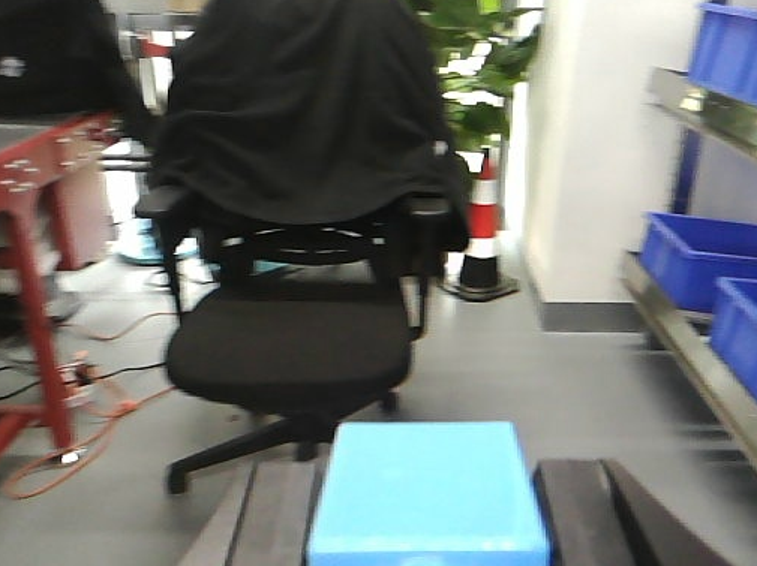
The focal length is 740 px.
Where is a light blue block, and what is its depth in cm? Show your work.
Pixel: (429, 551)
Endpoints: (309, 560), (547, 560)
Size in pixels = 547 - 309 = 238 px
Real size ~ 2.9 cm
Distance = focal length * real size / size in pixels = 740 * 2.9 / 238 = 9.0 cm
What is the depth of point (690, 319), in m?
1.757
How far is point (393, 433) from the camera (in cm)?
11.4
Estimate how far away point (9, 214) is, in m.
1.524
